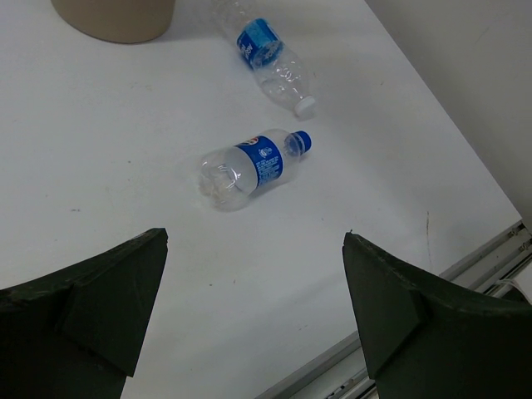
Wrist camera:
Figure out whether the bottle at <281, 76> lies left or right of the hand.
right
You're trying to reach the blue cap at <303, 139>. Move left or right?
right
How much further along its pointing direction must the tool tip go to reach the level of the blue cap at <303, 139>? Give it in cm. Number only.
25.6
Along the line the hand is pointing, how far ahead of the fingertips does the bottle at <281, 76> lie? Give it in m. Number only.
0.366
